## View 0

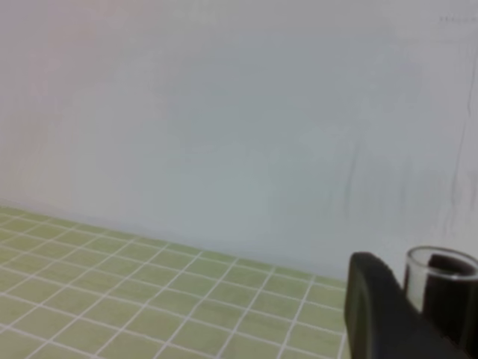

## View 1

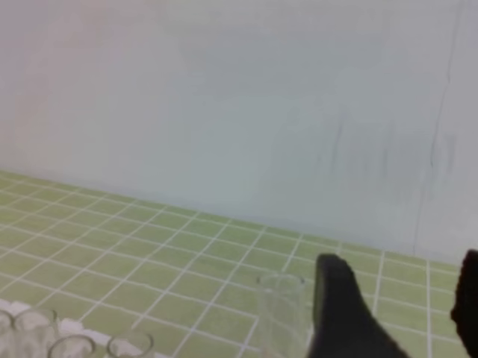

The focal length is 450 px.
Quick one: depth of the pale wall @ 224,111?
56.8 cm

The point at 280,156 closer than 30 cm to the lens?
No

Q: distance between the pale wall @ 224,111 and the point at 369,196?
20.4 cm

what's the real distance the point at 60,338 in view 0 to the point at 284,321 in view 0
21.1 cm

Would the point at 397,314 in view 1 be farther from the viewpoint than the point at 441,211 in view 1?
No

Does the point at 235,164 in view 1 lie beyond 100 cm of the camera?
No

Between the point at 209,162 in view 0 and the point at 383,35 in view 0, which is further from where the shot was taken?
The point at 209,162 in view 0

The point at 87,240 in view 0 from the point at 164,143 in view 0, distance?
16.6 cm

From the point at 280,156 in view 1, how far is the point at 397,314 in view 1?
22.7 cm

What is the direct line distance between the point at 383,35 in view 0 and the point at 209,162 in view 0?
23.8 cm

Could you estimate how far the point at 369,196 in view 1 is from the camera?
53.9 cm

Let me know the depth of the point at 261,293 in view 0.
50.2 cm

